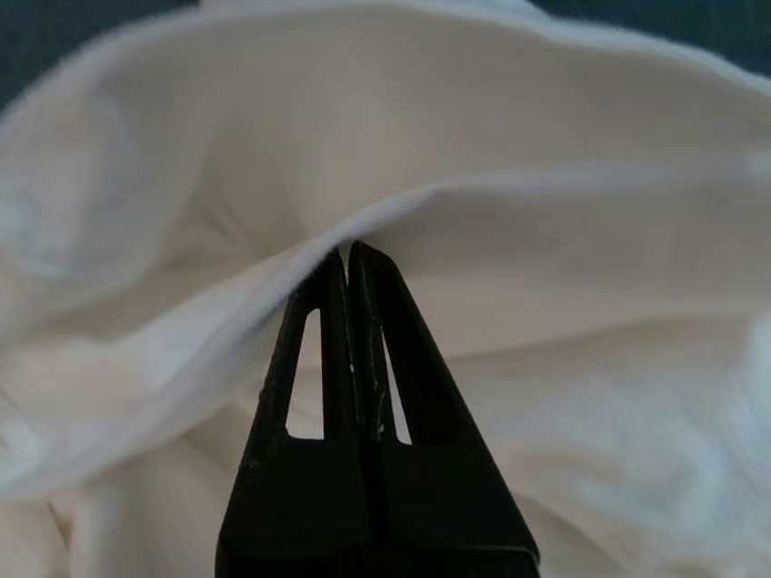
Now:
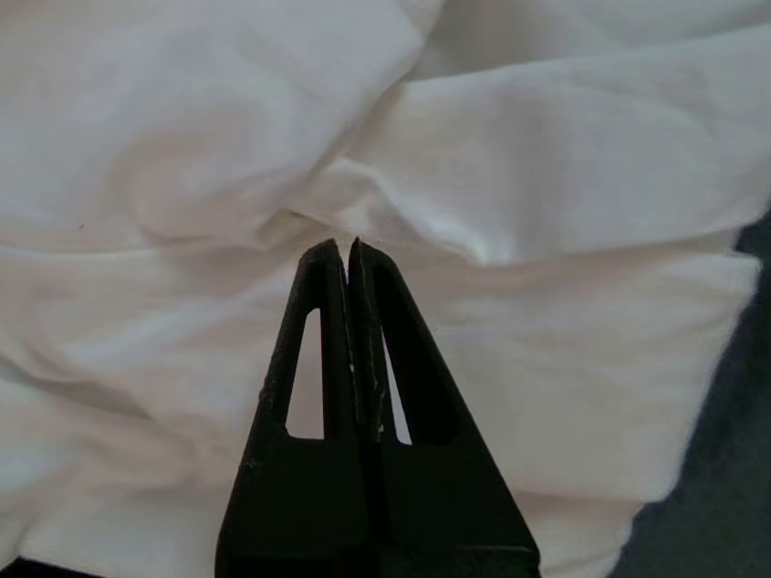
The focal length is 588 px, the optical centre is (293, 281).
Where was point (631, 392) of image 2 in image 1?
out of view
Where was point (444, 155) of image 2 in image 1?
out of view
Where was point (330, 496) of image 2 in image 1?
on the gripper
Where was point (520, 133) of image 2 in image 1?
out of view
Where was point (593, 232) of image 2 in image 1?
out of view
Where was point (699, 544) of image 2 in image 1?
out of view
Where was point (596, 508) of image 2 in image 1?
out of view
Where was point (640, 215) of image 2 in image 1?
out of view
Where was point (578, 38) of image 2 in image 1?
out of view
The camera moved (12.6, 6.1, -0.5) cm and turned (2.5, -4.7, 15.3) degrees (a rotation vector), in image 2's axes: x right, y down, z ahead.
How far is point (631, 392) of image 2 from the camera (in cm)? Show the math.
Same point in image 1: out of view, so can't triangulate
Depth by eye ≈ 14.3 cm
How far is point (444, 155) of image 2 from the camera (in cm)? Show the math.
Same point in image 1: out of view, so can't triangulate
Depth by eye ≈ 13.5 cm
